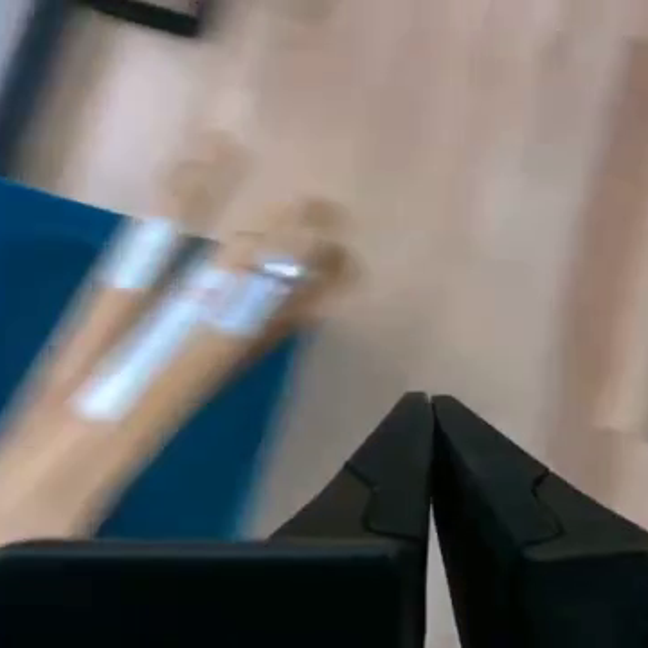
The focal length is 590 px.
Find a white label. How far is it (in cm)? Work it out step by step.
Position in the image: (146, 351)
Edges: (88, 418), (216, 269)
Apparent size = √((216 - 88)² + (418 - 269)²) = 196 px
Physical size ≈ 8.9 cm
Distance from the camera = focal length · physical size / apparent size = 590 · 8.9 / 196 = 26.8 cm
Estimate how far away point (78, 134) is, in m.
0.34
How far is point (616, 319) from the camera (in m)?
0.33
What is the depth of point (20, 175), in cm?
33.2
